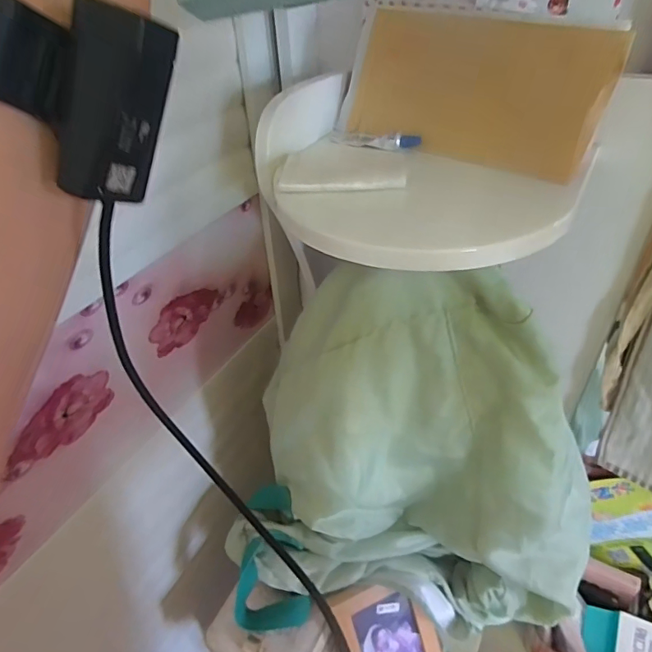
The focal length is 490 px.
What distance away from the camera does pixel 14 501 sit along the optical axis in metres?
0.408

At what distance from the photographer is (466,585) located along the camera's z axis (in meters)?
0.592

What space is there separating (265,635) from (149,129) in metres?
0.597

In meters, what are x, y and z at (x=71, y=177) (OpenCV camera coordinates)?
(-0.099, -0.057, 0.190)

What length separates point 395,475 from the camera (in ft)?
1.738

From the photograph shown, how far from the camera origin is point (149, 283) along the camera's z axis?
1.543 ft

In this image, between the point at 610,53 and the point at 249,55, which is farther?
the point at 249,55

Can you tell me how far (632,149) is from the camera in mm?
424

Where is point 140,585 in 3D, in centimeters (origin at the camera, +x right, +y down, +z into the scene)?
(-23.4, 32.5, 60.4)

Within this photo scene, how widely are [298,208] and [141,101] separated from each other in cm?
18.3

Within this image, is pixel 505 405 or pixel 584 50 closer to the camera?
pixel 584 50

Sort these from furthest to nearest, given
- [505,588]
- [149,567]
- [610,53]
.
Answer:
[149,567] → [505,588] → [610,53]

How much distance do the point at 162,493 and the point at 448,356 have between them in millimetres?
392

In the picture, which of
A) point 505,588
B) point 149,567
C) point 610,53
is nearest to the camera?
point 610,53

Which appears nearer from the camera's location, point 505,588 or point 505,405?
point 505,405

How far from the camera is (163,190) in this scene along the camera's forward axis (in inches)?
17.45

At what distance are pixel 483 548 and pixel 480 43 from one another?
47.0 centimetres

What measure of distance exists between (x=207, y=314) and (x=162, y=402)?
11.2 centimetres

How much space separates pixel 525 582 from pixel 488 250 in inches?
14.66

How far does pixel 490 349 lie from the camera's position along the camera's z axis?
1.330ft

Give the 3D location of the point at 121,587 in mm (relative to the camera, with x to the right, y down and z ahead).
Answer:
(-246, 315, 579)

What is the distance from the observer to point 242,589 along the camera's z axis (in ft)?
1.912

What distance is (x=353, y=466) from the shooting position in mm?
492
